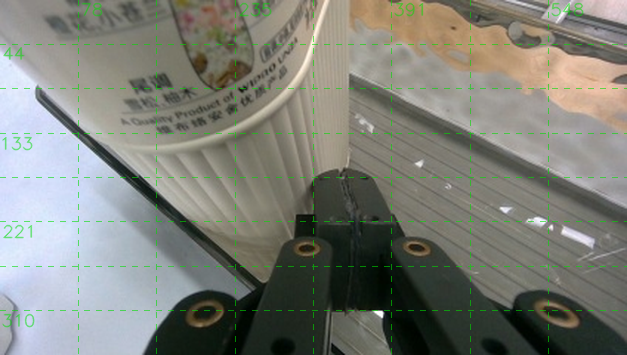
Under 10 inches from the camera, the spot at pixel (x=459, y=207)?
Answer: Yes.
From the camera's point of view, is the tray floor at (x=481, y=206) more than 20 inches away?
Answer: No.
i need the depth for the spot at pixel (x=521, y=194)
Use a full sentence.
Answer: The camera is separated from the spot at pixel (x=521, y=194) by 6.9 inches.
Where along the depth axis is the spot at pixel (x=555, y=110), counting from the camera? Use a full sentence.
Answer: The distance from the camera to the spot at pixel (x=555, y=110) is 6.1 inches.
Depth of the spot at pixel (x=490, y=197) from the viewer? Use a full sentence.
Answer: The spot at pixel (x=490, y=197) sits 6.9 inches from the camera.
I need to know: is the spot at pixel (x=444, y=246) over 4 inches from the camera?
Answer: Yes.
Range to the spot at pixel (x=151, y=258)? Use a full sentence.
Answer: The spot at pixel (x=151, y=258) is at a depth of 6.8 inches.
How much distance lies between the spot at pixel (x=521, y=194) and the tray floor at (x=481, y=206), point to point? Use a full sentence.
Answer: distance from the spot at pixel (x=521, y=194) to the tray floor at (x=481, y=206) is roughly 0.9 inches
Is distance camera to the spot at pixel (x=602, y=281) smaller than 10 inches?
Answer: Yes.
